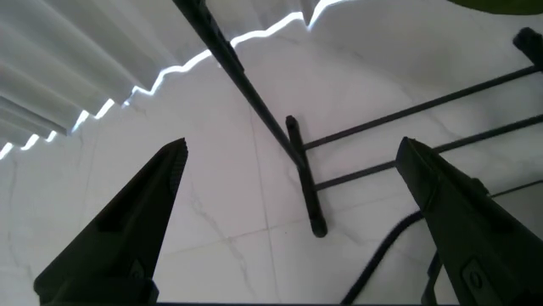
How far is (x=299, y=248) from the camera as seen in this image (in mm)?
772

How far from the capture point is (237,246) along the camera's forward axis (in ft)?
2.74

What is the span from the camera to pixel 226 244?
0.85 m

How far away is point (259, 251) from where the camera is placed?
80.7 centimetres

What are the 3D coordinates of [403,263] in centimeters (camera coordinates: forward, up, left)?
(67.0, -26.6, -32.7)

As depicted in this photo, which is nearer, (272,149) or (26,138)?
(272,149)

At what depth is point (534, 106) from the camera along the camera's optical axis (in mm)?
719

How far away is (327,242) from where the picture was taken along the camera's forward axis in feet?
2.47

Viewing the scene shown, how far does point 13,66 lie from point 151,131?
58.3 cm

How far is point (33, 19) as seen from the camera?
967 millimetres

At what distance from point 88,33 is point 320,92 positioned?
907 mm

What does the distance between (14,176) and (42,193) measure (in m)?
0.30

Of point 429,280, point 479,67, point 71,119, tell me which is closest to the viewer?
point 429,280

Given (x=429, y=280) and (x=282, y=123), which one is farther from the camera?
(x=282, y=123)

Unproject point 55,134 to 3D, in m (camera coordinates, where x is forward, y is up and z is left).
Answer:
(1.412, 0.106, 1.111)

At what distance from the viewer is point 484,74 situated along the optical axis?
0.80 m

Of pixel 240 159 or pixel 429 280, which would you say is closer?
pixel 429 280

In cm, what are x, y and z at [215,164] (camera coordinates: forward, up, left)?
(100.4, -3.5, 19.9)

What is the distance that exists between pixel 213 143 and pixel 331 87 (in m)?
0.48

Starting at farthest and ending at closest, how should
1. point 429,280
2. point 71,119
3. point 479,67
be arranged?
point 71,119
point 479,67
point 429,280

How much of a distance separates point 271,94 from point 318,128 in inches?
9.79

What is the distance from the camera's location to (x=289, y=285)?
73.9 cm

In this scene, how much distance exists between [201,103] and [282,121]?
39.3 cm
